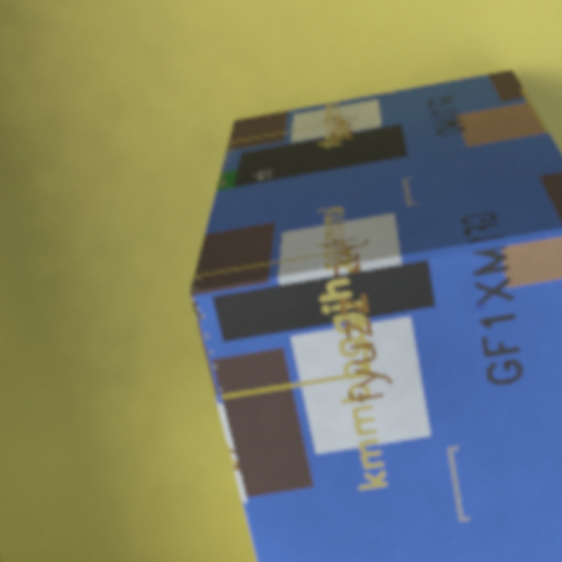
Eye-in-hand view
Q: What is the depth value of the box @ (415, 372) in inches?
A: 6.4 in
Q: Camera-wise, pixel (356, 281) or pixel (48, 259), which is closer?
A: pixel (356, 281)
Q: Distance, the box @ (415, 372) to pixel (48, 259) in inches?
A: 4.3 in
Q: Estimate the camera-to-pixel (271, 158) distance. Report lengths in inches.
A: 8.2 in
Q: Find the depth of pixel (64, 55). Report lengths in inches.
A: 9.2 in
